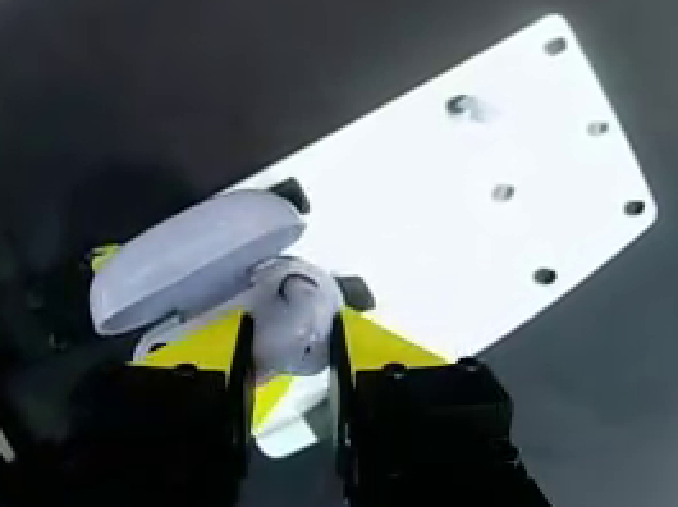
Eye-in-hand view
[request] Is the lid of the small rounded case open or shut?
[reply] It is open.
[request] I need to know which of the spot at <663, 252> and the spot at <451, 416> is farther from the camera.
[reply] the spot at <663, 252>
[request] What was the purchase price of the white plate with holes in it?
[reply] The photo cannot show its price.
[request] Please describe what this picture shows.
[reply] A black and yellow gripper is positioned around a white earbud at a rounded charging case, with a white plate with holes beneath it on a dark surface.
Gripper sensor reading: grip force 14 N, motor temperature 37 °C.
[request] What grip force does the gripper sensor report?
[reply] 14 N.
